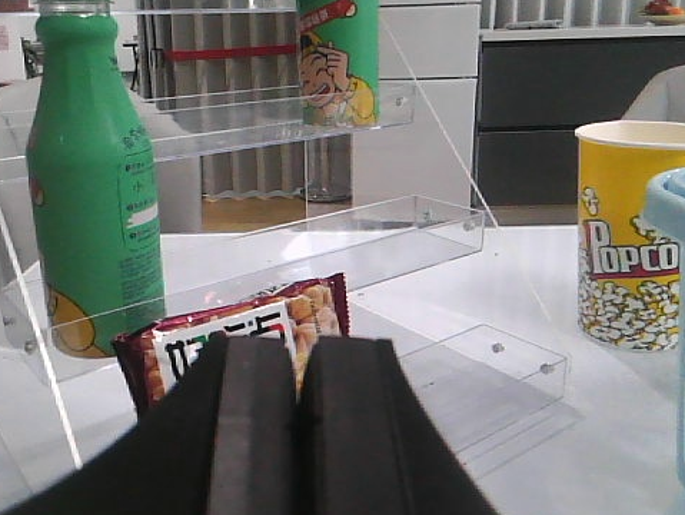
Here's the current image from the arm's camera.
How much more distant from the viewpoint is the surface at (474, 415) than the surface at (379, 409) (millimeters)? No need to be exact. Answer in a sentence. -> Depth difference is 423 mm.
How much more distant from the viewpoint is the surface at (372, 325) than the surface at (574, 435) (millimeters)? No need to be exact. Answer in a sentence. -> Depth difference is 172 mm.
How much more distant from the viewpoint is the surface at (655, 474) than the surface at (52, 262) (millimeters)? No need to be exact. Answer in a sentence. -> Depth difference is 86 mm.
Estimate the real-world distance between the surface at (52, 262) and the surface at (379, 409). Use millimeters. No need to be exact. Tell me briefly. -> Roughly 318 mm.
